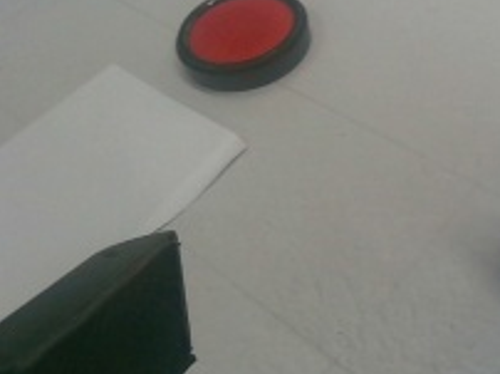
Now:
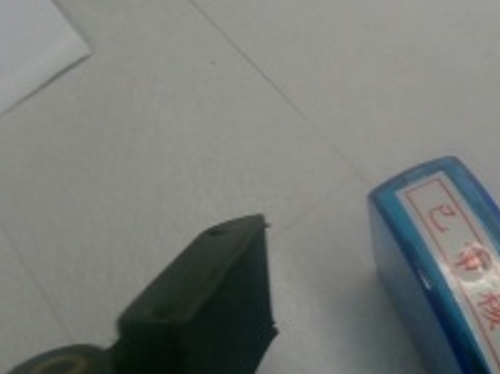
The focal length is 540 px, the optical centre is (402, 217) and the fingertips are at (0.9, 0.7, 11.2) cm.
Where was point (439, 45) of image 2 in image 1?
out of view
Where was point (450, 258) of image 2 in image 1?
out of view
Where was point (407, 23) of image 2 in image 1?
[472, 82]
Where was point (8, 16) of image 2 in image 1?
[175, 134]
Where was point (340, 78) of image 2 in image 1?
[439, 127]
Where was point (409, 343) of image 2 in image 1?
out of view
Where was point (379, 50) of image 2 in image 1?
[460, 104]
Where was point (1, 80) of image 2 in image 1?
[186, 177]
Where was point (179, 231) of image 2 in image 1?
[360, 251]
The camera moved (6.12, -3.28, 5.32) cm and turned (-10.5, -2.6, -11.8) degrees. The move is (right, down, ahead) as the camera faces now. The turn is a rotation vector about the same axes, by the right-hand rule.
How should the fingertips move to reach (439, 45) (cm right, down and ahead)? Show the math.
In image 1: out of view, so can't triangulate
Depth by eye ≈ 18.2 cm
Right of the camera = (x - centre x) · depth / focal length = (439 - 402) · 18.2 / 540 = 1.2 cm
Down from the camera = (y - centre y) · depth / focal length = (45 - 217) · 18.2 / 540 = -5.8 cm
Offset = (right, down, depth) - fingertips = (1.2, -5.8, 18.2) - (0.9, 0.7, 11.2) = (0.3, -6.5, 7.0) cm
If I closed now, would that point be between the fingertips? no
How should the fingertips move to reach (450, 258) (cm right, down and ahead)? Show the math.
In image 1: out of view, so can't triangulate
Depth by eye ≈ 9.0 cm
Right of the camera = (x - centre x) · depth / focal length = (450 - 402) · 9.0 / 540 = 0.8 cm
Down from the camera = (y - centre y) · depth / focal length = (258 - 217) · 9.0 / 540 = 0.7 cm
Offset = (right, down, depth) - fingertips = (0.8, 0.7, 9.0) - (0.9, 0.7, 11.2) = (-0.1, 0.0, -2.2) cm
If I closed now, would that point be between the fingertips? yes
